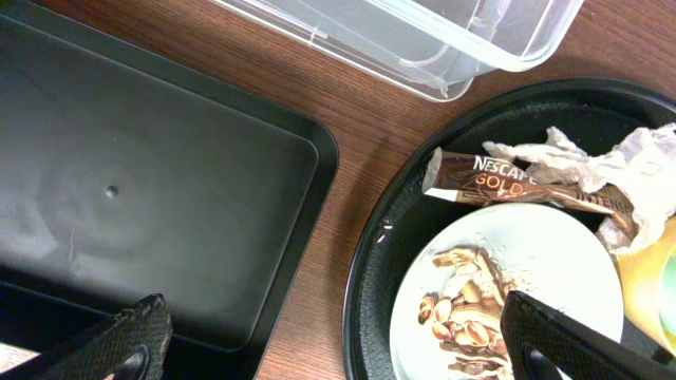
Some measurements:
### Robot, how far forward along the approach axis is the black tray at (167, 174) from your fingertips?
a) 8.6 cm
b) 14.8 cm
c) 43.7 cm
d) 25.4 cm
b

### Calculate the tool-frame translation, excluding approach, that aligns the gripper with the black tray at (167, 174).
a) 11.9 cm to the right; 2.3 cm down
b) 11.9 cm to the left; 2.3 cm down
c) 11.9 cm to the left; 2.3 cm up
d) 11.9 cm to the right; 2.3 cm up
b

